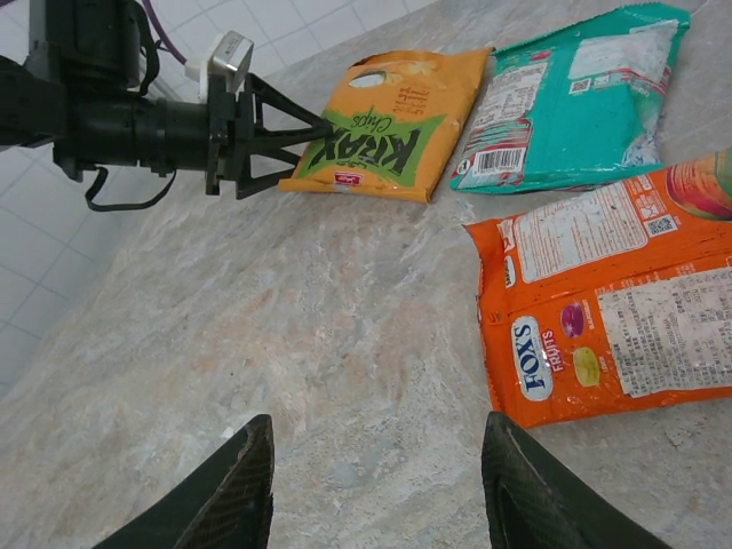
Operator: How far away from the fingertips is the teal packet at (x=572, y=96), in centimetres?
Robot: around 27.8 centimeters
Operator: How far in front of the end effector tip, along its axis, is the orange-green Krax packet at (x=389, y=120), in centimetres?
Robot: around 34.3 centimeters
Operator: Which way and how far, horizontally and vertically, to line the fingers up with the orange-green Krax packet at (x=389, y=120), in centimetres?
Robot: right: 1.0 centimeters, then up: 2.3 centimeters
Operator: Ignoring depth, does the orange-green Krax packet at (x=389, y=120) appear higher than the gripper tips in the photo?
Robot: yes
